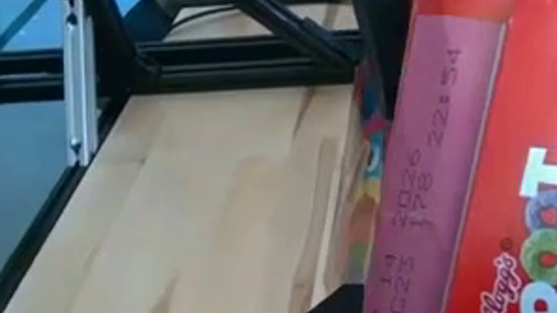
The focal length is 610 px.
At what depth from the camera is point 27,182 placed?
2.074 feet

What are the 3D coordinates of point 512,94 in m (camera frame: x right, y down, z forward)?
(0.029, -0.008, 0.073)

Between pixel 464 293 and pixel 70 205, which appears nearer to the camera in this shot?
pixel 464 293

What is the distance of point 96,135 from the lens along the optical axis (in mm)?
630

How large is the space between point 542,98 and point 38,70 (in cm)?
72.8

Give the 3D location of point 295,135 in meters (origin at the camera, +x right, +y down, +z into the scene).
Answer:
(0.018, -0.018, 0.572)

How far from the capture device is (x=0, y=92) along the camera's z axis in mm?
724

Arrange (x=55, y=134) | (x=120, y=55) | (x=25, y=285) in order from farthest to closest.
(x=55, y=134) > (x=120, y=55) > (x=25, y=285)

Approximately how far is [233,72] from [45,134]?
0.209 m

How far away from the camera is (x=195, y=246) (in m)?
0.490

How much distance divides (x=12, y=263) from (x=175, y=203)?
129 millimetres

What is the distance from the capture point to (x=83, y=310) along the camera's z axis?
467 mm

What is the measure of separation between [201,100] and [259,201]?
17.6 centimetres

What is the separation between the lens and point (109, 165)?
59.7 cm

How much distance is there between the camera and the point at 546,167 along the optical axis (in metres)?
0.072

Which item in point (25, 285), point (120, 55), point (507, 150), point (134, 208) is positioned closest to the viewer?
point (507, 150)

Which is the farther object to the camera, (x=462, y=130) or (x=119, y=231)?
(x=119, y=231)

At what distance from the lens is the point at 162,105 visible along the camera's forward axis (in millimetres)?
656

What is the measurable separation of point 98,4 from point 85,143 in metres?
0.129

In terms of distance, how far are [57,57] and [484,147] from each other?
71.9 centimetres

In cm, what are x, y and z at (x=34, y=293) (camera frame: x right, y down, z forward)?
(-17.7, 10.3, 49.1)

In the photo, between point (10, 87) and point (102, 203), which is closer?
point (102, 203)

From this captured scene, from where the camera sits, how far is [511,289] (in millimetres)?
74
